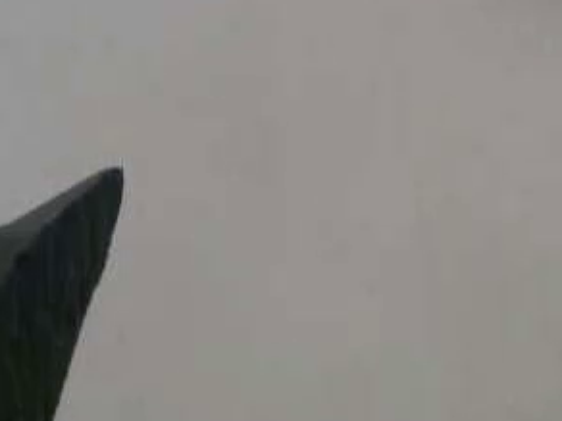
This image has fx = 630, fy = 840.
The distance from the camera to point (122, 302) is 0.470 m.
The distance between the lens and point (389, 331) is 0.487 m.
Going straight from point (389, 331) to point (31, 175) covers 0.277 m.
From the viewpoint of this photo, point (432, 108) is 0.439 m away.
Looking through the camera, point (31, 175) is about 0.440 m away.
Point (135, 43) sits 0.418 m from the camera.
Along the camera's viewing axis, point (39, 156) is 0.437 m out.
